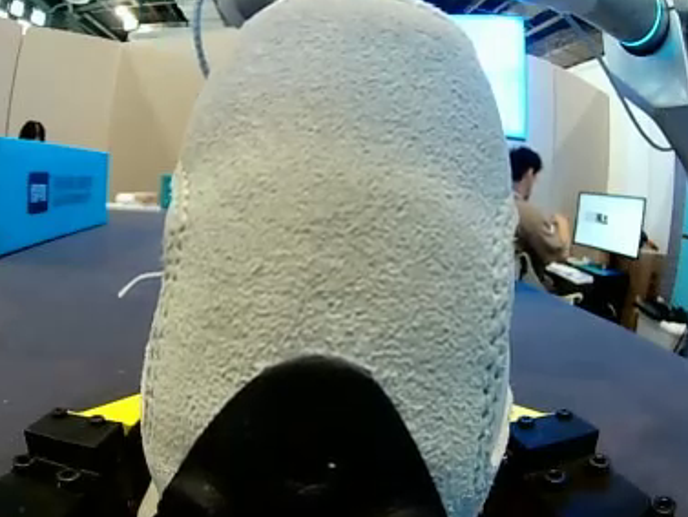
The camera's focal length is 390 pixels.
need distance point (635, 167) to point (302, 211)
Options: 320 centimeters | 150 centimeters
320 centimeters
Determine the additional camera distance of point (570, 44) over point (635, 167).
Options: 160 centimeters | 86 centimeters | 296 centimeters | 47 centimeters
86 centimeters
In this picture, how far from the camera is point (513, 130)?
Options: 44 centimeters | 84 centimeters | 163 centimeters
163 centimeters
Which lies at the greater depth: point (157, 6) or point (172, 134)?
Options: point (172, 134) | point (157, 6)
point (157, 6)
